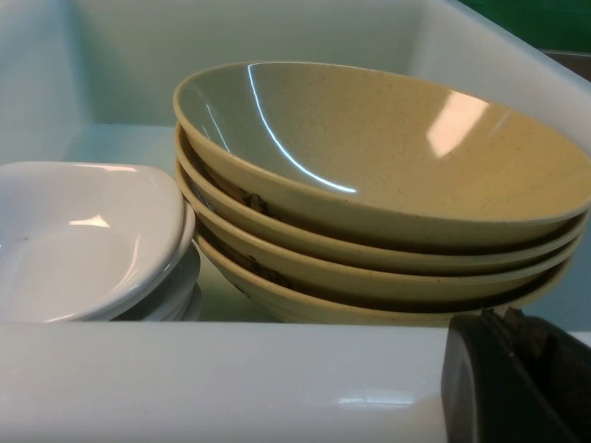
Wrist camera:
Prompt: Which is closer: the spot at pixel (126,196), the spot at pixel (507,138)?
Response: the spot at pixel (126,196)

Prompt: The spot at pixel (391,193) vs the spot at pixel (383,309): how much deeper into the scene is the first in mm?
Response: roughly 121 mm

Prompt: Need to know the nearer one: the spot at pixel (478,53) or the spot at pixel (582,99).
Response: the spot at pixel (582,99)

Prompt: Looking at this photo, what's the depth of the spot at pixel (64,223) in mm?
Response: roughly 303 mm

